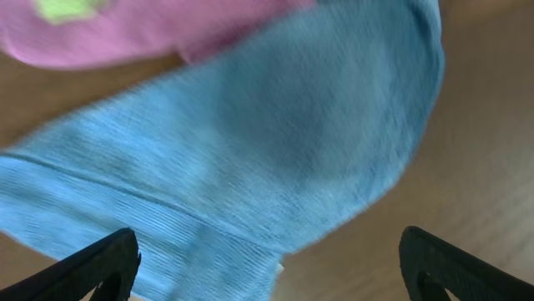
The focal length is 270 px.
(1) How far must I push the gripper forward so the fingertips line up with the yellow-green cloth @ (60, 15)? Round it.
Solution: 3 inches
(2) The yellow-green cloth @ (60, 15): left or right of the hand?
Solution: left
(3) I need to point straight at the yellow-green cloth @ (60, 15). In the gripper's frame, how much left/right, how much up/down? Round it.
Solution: left by 4 inches and up by 3 inches
